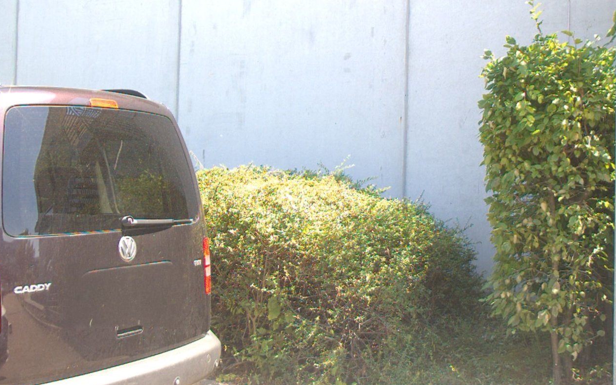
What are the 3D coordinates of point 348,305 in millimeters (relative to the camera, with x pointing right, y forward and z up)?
(259, 5108, -689)

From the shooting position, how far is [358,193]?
262 inches

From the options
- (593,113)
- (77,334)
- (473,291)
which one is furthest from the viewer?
(473,291)

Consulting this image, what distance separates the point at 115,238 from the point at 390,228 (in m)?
2.09

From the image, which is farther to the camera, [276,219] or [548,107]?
[276,219]

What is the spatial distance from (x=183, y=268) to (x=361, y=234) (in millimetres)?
1401

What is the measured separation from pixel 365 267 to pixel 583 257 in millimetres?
1333

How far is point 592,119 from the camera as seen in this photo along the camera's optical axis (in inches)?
173

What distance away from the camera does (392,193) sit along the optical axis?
7478mm

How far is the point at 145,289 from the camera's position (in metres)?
3.83

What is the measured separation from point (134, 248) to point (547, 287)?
296 centimetres

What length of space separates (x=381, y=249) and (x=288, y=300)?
3.74ft

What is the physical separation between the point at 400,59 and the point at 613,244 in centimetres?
318

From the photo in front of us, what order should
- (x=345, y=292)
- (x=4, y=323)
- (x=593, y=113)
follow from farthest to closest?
(x=345, y=292) > (x=593, y=113) > (x=4, y=323)

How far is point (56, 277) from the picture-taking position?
3.48m

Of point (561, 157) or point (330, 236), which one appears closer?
point (561, 157)

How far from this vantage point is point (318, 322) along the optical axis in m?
5.13

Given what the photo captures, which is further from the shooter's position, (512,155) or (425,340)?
(425,340)

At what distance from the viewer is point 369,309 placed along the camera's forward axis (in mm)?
4887

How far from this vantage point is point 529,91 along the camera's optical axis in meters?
4.44

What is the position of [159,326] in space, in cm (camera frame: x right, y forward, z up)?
(-72, 386, -62)

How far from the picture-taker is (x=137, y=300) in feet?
13.0

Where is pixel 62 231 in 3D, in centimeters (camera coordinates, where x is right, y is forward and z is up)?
(-113, 367, -17)
